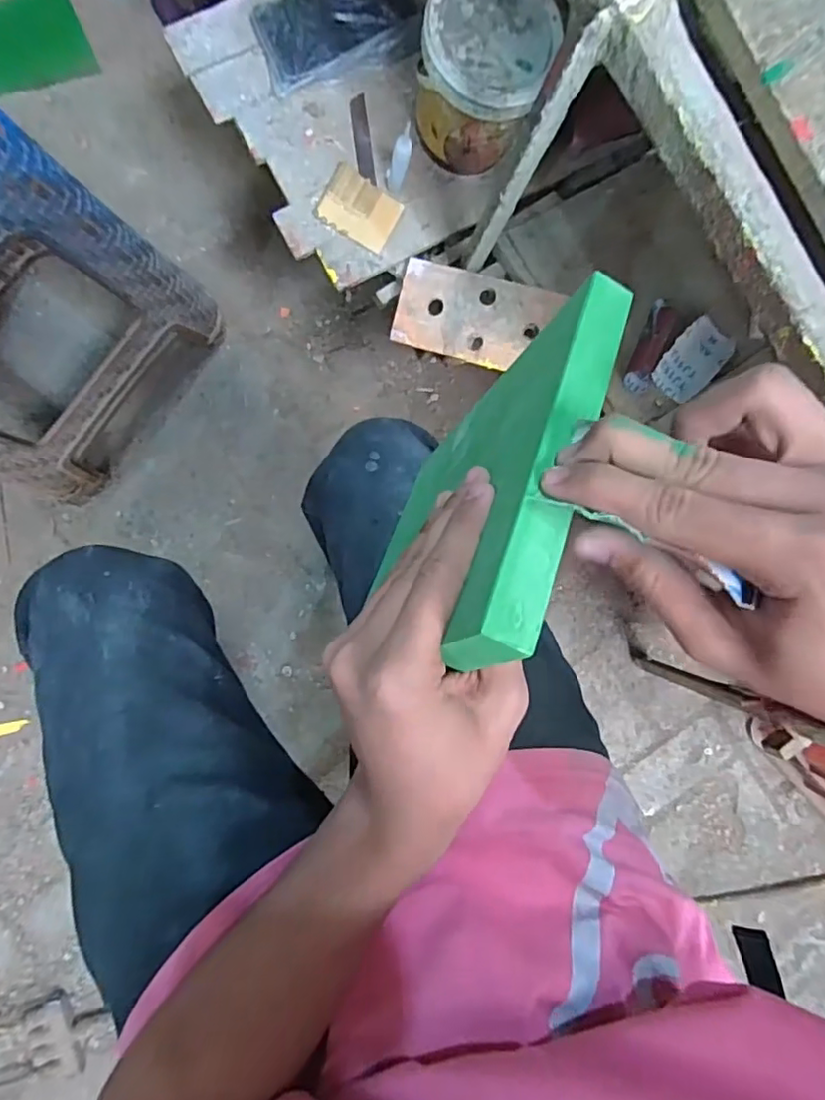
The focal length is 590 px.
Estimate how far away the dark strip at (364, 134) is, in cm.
63.9
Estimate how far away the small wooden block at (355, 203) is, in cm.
64.5
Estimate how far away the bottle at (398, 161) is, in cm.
61.0
